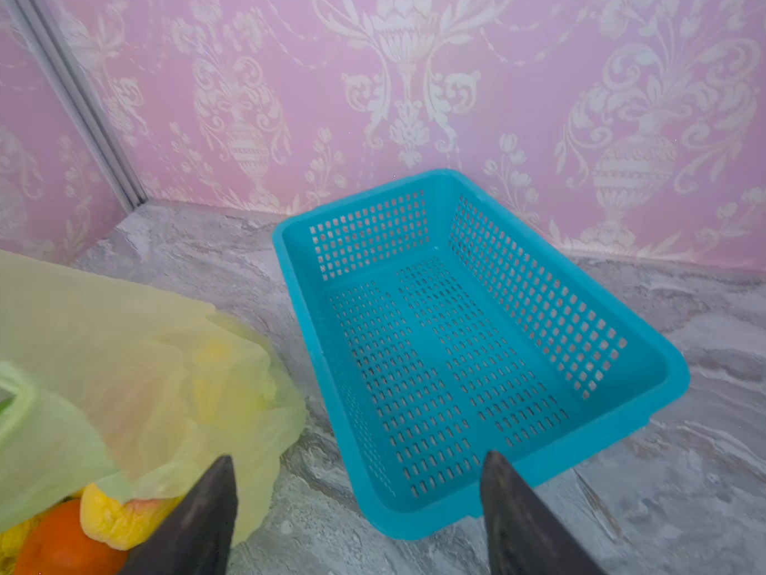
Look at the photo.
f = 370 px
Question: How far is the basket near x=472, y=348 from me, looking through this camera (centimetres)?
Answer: 42.7 centimetres

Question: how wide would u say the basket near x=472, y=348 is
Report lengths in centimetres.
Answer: 26.2 centimetres

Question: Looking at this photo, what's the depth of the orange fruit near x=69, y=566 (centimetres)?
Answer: 26.0 centimetres

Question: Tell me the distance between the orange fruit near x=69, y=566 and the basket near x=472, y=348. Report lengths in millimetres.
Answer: 387 millimetres

